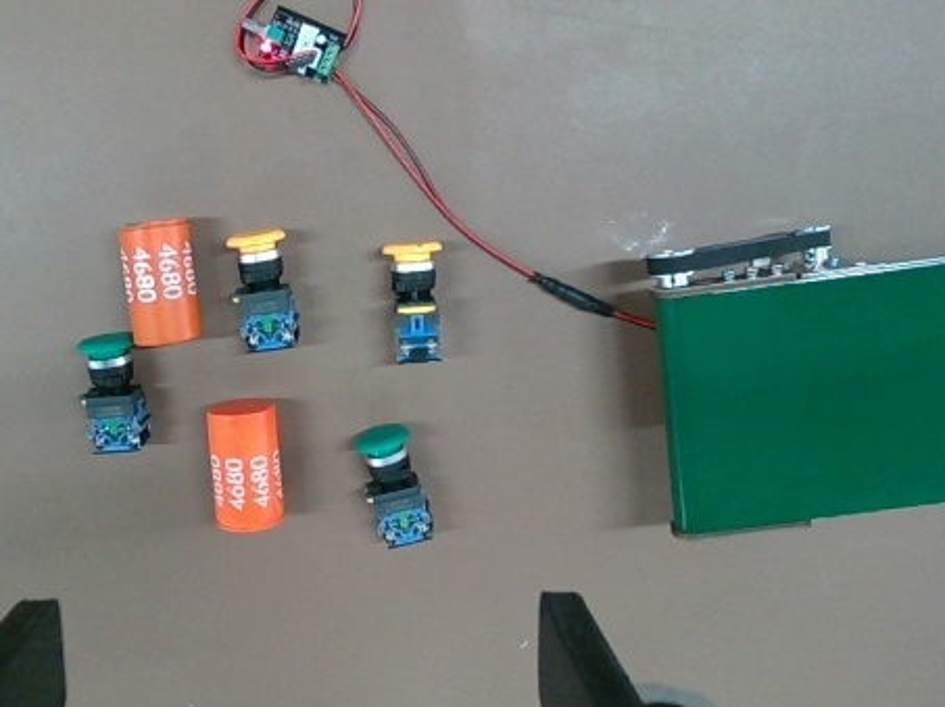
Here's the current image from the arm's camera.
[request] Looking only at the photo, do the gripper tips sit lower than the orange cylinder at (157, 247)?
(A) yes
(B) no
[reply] (A)
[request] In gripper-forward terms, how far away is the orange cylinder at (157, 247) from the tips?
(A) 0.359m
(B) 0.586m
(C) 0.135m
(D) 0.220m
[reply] (A)
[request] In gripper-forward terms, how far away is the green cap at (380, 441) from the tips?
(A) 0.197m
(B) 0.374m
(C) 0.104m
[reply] (B)
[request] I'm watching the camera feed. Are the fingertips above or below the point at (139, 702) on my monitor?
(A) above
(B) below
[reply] (A)
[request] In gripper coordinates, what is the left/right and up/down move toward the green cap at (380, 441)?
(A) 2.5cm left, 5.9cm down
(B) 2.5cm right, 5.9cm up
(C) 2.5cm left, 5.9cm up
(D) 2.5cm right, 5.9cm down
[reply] (D)
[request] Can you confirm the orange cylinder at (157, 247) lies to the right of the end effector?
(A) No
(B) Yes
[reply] (A)
